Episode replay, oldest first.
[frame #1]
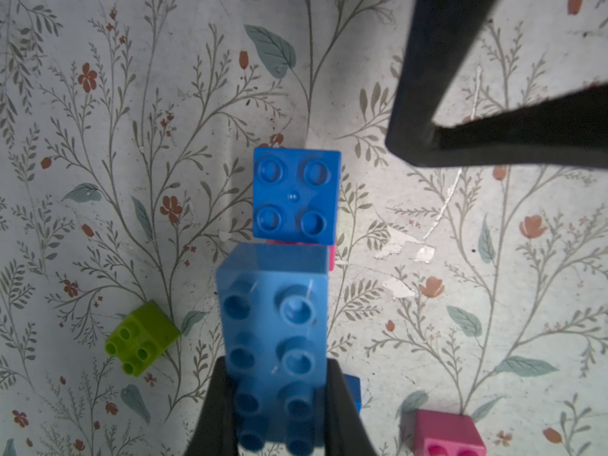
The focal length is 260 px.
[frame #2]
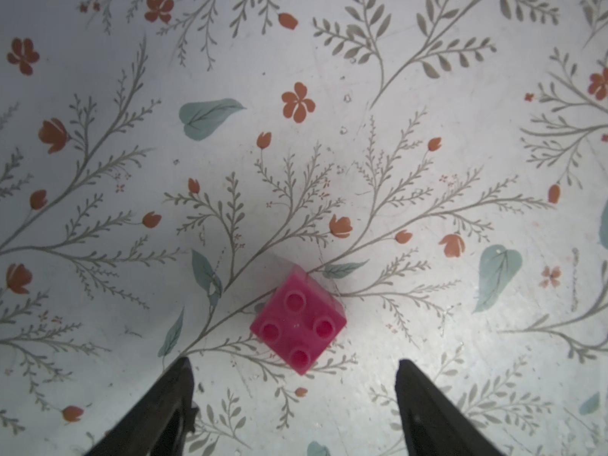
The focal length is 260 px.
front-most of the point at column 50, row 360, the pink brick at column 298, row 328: pink brick at column 298, row 328
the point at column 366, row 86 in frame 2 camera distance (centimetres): 12.4
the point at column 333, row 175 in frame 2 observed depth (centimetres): 12.7
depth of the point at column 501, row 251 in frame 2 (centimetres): 12.6
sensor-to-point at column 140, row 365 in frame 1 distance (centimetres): 16.6
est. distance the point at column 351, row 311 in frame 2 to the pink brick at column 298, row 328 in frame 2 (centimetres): 3.4
